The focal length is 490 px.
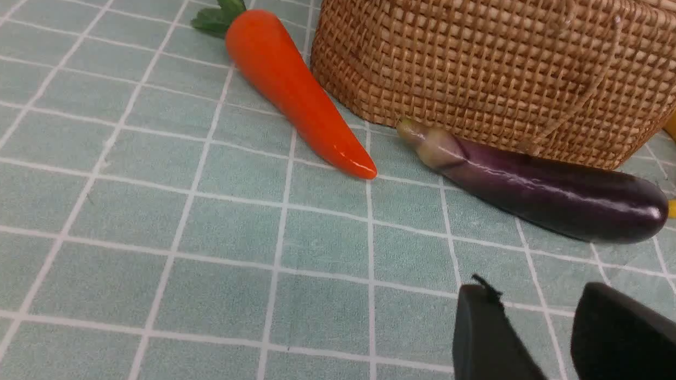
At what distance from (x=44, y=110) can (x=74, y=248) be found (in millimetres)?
106

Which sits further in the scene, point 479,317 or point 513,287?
point 513,287

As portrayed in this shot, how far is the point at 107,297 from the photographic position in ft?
0.712

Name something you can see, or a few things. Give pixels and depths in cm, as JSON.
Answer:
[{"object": "eggplant", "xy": [537, 192], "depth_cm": 29.4}]

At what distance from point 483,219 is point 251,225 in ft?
0.490

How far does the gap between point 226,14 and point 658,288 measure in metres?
0.355

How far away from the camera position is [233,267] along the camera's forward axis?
243 mm

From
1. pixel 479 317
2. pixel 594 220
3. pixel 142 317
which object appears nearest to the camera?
pixel 479 317

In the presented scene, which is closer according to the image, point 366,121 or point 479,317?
point 479,317

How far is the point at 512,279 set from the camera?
0.285 m

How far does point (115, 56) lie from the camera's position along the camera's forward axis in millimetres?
342

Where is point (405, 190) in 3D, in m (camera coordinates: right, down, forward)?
(0.044, 0.000, 0.316)

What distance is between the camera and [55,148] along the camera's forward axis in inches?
10.70

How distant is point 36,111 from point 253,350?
0.194 metres

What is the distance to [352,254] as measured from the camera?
0.268 metres

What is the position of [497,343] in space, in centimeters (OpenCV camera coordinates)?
(2.9, 2.8, 9.0)

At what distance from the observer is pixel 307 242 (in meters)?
0.266

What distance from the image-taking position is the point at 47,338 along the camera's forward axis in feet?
0.650
